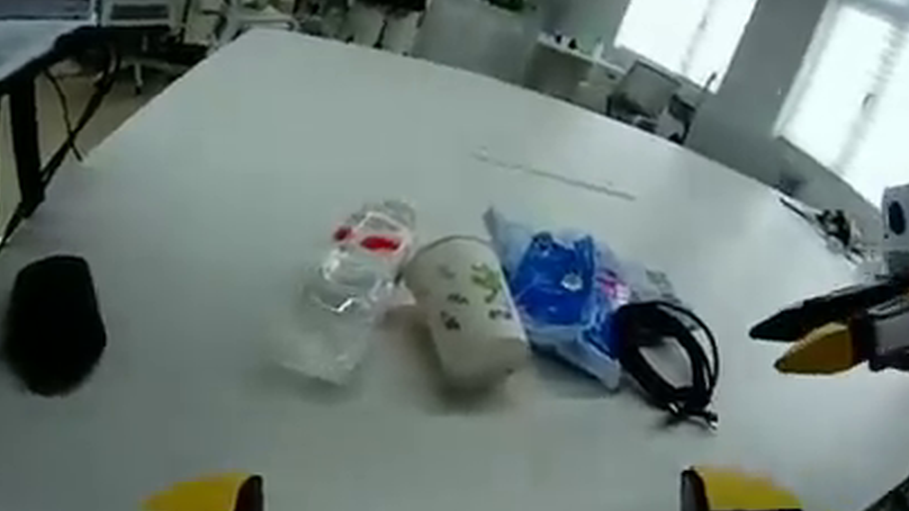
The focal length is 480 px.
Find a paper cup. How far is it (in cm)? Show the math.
Location: (453, 280)
Edge pixels: (439, 242), (498, 381)
Size in pixels = √((498 - 439)² + (381 - 242)²) = 151 px
Physical size ≈ 9.6 cm
Depth = focal length × physical size / size in pixels = 480 × 9.6 / 151 = 30.5 cm
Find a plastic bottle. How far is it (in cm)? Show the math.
Location: (345, 296)
Edge pixels: (312, 270), (388, 305)
Size in pixels = √((388 - 312)² + (305 - 270)²) = 84 px
Physical size ≈ 5.3 cm
Depth = focal length × physical size / size in pixels = 480 × 5.3 / 84 = 30.3 cm
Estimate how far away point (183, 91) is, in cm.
53.3
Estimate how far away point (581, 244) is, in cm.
41.5
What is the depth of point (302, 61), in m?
0.796
